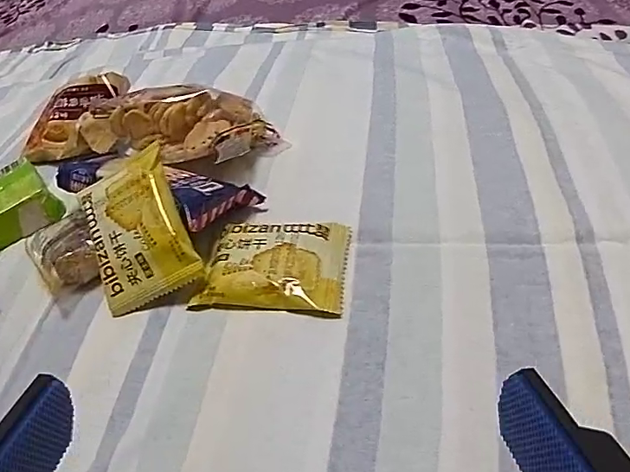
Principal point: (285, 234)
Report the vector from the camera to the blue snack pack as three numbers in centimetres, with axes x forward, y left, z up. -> 26.9, 4.2, 1.3
